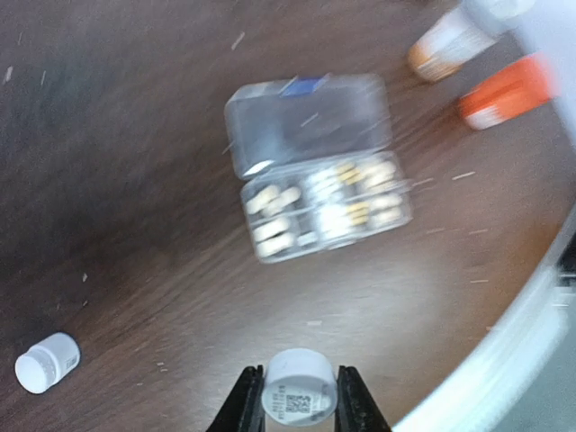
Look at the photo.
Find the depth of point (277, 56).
25.9 centimeters or so.

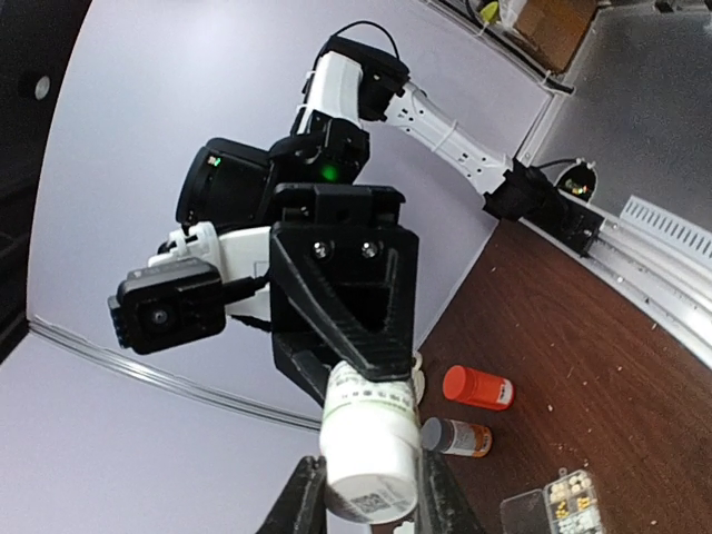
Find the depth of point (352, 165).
27.4 centimeters or so.

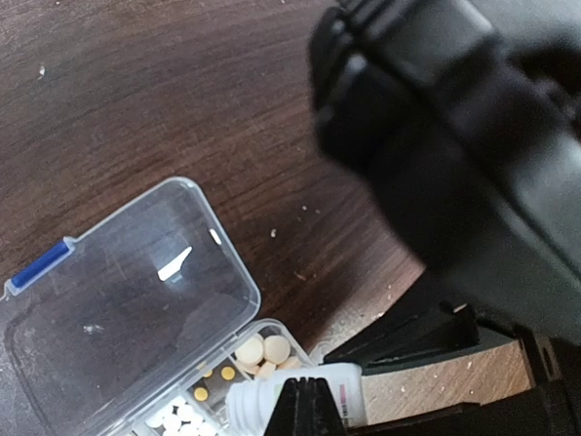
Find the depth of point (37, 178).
12.0 centimeters or so.

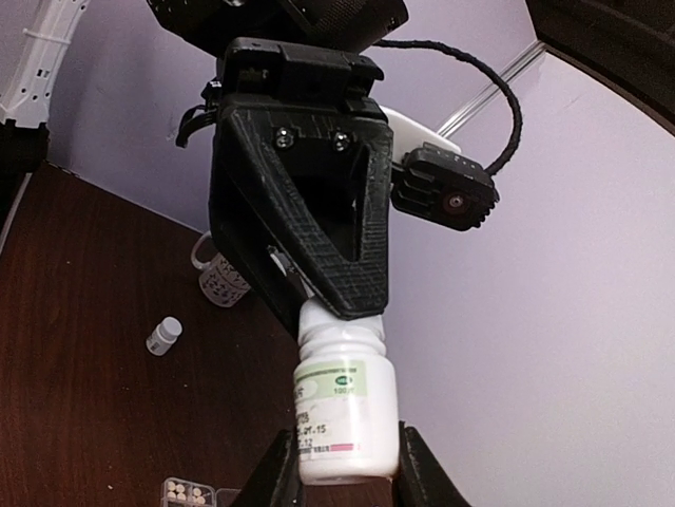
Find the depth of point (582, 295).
58.1 centimeters or so.

